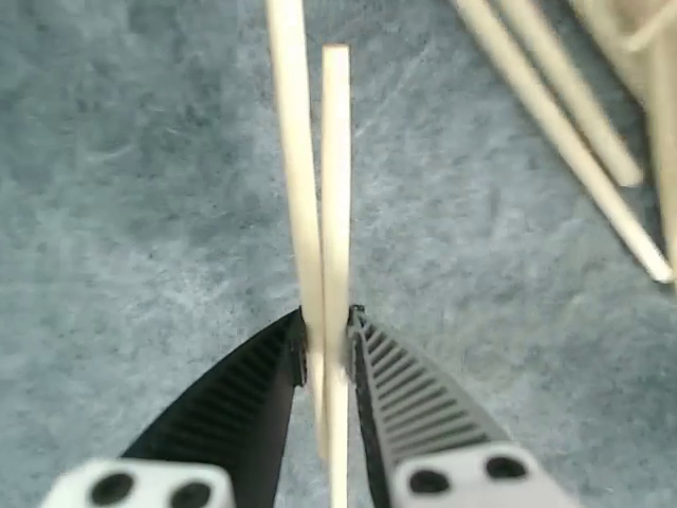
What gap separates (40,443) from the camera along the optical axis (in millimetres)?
200

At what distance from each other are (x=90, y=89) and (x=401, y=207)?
0.089 metres

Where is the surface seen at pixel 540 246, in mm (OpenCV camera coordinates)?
(60, -2, 142)

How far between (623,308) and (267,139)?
4.79 inches

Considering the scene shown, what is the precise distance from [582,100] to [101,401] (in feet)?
0.626

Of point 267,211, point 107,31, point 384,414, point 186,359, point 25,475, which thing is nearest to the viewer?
point 384,414

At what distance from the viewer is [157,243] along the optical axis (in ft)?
0.487

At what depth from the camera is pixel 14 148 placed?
13.5 cm

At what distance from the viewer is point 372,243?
145 mm

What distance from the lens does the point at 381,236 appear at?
0.143m

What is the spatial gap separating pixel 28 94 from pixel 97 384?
0.349 feet

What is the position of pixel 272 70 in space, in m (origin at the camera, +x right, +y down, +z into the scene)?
(-0.016, -0.046, 0.120)

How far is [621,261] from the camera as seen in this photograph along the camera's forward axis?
0.470 ft

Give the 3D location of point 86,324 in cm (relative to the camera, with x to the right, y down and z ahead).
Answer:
(-8.7, 2.5, 16.6)

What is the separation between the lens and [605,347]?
0.524 ft

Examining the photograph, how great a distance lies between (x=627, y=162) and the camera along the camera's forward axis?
12.5 cm

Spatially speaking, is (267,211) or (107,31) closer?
(107,31)

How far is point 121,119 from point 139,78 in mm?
13

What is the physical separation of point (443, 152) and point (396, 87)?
0.022 meters

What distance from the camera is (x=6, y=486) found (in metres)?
0.217

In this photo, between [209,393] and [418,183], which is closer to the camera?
[209,393]

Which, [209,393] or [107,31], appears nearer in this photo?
[209,393]

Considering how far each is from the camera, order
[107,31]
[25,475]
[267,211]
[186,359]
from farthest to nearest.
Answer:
[25,475]
[186,359]
[267,211]
[107,31]
